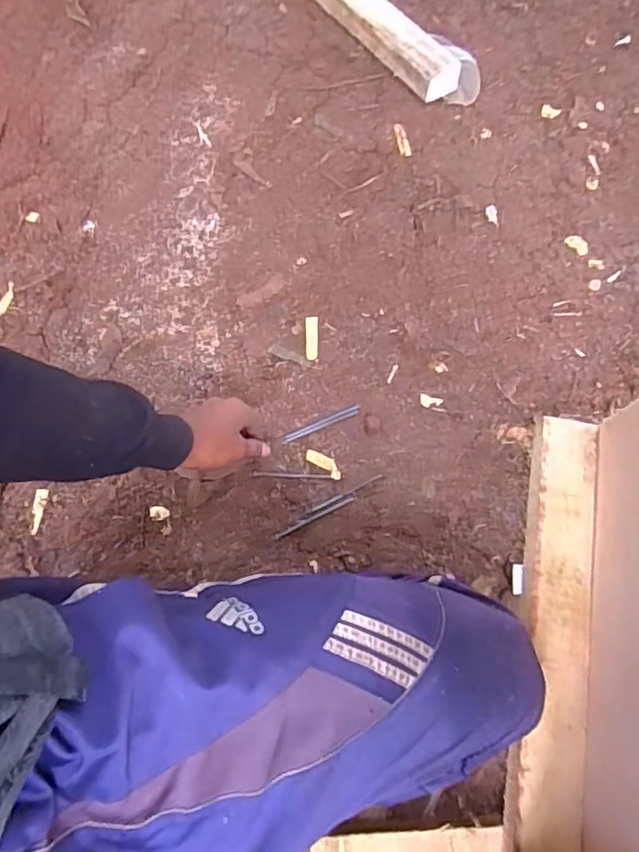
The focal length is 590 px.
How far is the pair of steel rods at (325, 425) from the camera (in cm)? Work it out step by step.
Edge pixels: (280, 441), (360, 407)
Physical span ≈ 10.5 cm
Span in the image = sqrt((360 - 280)^2 + (441 - 407)^2) = 87 px
Depth = focal length * physical span / span in the image = 590 * 10.5 / 87 = 71.2 cm
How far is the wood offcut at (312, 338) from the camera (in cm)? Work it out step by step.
Edge pixels: (311, 316), (312, 361)
Physical span ≈ 5.7 cm
Span in the image = sqrt((312 - 311)^2 + (361 - 316)^2) = 45 px
Depth = focal length * physical span / span in the image = 590 * 5.7 / 45 = 74.7 cm
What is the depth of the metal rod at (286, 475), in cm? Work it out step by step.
Edge pixels: (251, 473), (330, 478)
Physical span ≈ 9.4 cm
Span in the image = sqrt((330 - 251)^2 + (478 - 473)^2) = 79 px
Depth = focal length * physical span / span in the image = 590 * 9.4 / 79 = 70.2 cm
